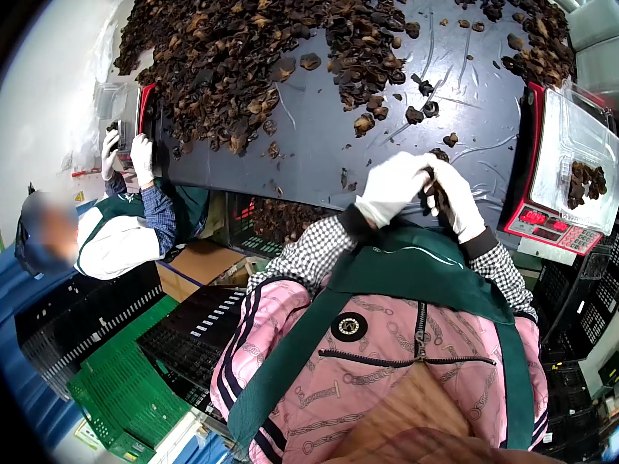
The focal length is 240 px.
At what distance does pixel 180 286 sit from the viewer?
4.728 ft

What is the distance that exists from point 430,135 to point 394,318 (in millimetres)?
372

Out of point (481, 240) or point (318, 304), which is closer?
point (318, 304)

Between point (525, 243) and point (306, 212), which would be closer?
point (525, 243)

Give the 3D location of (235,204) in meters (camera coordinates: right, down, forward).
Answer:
(-0.321, -0.119, 0.990)

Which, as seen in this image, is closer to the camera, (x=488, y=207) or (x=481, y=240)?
(x=481, y=240)

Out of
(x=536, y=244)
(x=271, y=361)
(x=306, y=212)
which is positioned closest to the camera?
(x=271, y=361)

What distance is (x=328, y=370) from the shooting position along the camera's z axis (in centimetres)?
15.9

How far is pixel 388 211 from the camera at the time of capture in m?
0.358

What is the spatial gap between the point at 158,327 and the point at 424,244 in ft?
3.682

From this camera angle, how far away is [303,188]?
1.799ft

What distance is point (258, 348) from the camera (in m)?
0.198

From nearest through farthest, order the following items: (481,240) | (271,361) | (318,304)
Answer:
(271,361), (318,304), (481,240)

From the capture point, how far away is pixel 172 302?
4.831ft

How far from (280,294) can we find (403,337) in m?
0.177

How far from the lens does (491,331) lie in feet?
0.590

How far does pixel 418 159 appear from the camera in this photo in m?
0.353

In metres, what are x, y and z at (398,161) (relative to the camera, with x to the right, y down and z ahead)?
(0.142, -0.114, 0.352)

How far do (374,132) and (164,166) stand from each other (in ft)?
2.355

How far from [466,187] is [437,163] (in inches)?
2.61

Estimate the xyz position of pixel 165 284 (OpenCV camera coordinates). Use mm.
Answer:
(-1095, 391, 1516)

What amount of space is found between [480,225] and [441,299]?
0.194 meters

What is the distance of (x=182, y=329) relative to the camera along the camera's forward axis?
85.2 centimetres
